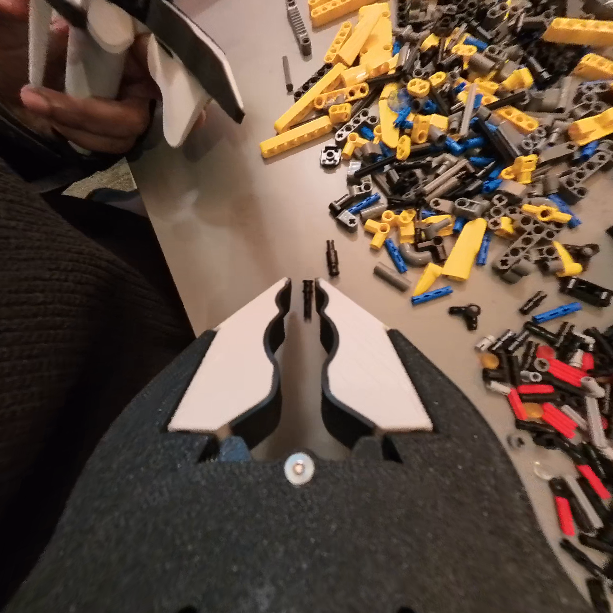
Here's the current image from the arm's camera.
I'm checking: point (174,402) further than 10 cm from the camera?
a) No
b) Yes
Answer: a)
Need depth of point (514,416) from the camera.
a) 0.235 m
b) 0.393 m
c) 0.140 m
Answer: c)
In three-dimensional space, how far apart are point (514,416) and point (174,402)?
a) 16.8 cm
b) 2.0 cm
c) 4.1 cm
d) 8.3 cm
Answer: a)
